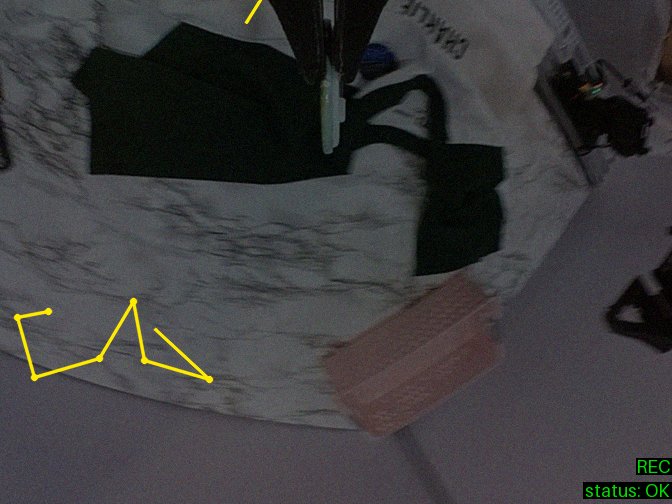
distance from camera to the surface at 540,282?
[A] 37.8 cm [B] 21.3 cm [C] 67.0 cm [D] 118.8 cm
[C] 67.0 cm
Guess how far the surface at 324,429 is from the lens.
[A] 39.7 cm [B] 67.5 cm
[B] 67.5 cm
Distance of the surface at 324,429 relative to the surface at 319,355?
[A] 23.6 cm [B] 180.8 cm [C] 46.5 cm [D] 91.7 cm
[A] 23.6 cm
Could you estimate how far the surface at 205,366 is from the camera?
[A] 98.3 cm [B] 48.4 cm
[B] 48.4 cm
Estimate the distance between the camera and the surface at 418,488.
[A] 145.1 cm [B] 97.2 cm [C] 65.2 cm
[C] 65.2 cm
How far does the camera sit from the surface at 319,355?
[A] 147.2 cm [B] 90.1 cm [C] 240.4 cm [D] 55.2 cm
[D] 55.2 cm
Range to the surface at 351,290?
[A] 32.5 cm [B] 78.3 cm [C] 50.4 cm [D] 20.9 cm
[C] 50.4 cm
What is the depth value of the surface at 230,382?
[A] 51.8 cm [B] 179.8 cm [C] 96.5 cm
[A] 51.8 cm
